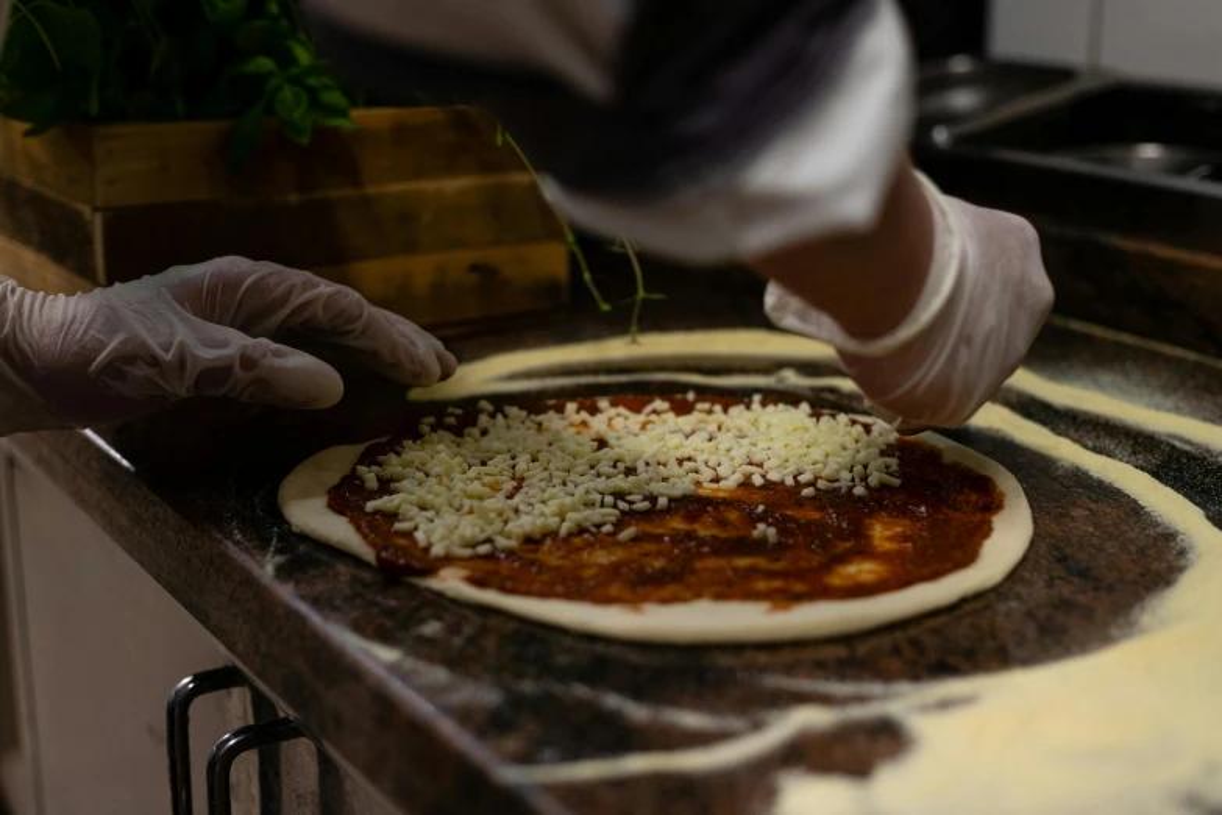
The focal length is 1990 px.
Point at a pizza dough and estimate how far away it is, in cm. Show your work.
Location: (692, 615)
Endpoints: (286, 516), (991, 584)
Span in pixels = √((991 - 286)² + (584 - 516)²) = 708 px
Actual span ≈ 26.9 cm
Distance = focal length × actual span / span in pixels = 1990 × 26.9 / 708 = 75.6 cm
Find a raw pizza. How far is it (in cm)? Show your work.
Location: (673, 512)
Endpoints: (280, 494), (1029, 531)
Span in pixels = √((1029 - 280)² + (531 - 494)²) = 750 px
Actual span ≈ 31.5 cm
Distance = focal length × actual span / span in pixels = 1990 × 31.5 / 750 = 83.6 cm
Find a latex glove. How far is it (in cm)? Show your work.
Location: (946, 320)
Endpoints: (859, 383), (1037, 252)
Span in pixels = √((1037 - 859)² + (383 - 252)²) = 221 px
Actual span ≈ 8.9 cm
Distance = focal length × actual span / span in pixels = 1990 × 8.9 / 221 = 80.1 cm
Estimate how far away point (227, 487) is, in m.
0.883
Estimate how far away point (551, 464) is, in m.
0.883
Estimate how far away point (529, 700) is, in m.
0.705
